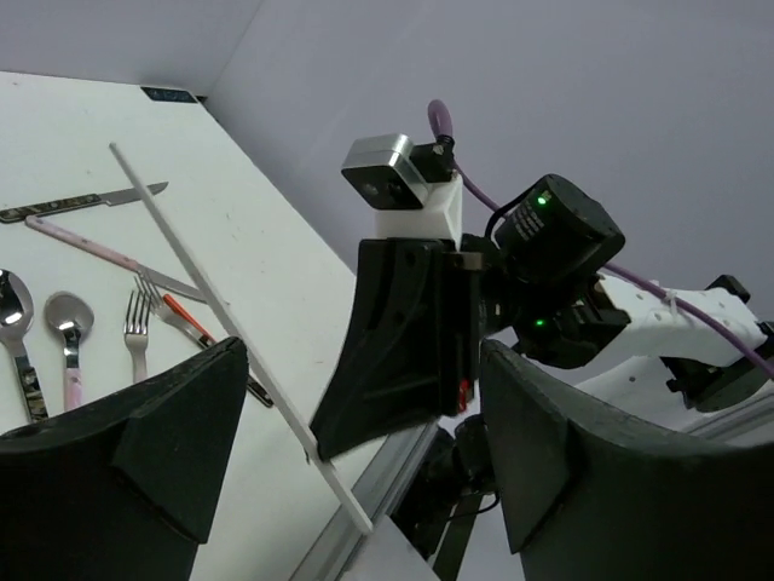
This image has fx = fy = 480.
depth from camera for the pink-handled spoon near (x=69, y=317)
In cm, please. Format: JSON
Answer:
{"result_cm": 46.2}
whats the distance to the fork near (x=137, y=322) from the gripper fingers
In cm, please. Format: JSON
Answer:
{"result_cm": 44.7}
